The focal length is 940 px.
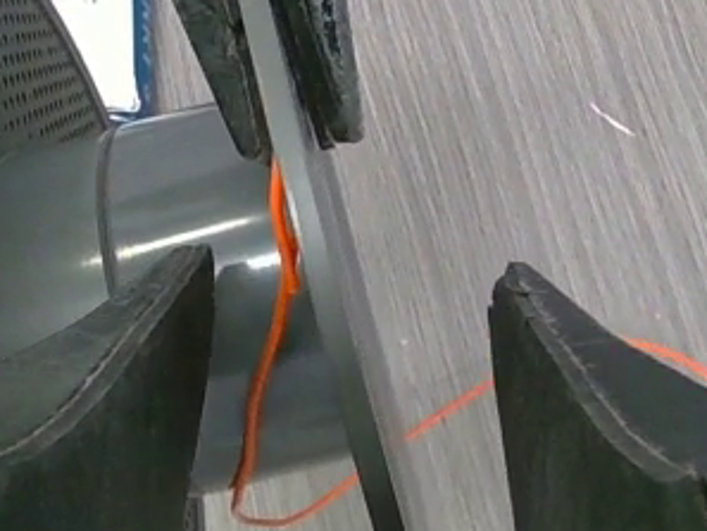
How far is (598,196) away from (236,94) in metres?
0.322

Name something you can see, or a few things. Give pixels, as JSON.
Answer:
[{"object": "thin orange-red cable", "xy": [289, 275]}]

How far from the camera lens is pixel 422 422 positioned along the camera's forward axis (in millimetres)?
392

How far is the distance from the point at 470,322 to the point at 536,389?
299 millimetres

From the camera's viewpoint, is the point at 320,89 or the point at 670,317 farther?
the point at 670,317

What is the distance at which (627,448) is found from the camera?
7.7cm

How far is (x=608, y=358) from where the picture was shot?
0.334 ft

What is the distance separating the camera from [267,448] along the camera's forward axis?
0.589 ft

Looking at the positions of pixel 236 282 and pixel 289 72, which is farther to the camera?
pixel 236 282

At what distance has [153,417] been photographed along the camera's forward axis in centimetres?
10.9

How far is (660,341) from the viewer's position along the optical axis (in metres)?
0.414

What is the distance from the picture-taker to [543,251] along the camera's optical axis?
41.7cm

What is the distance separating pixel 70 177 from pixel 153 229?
0.83 inches

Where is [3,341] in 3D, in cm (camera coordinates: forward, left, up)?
(16.9, 6.2, -1.3)

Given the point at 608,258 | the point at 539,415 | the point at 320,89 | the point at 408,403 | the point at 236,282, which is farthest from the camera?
the point at 608,258

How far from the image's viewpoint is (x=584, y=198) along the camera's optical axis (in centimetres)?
42.5

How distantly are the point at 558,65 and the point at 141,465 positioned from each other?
0.376 m

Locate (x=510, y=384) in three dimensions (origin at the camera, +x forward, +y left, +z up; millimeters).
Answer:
(127, -21, -16)
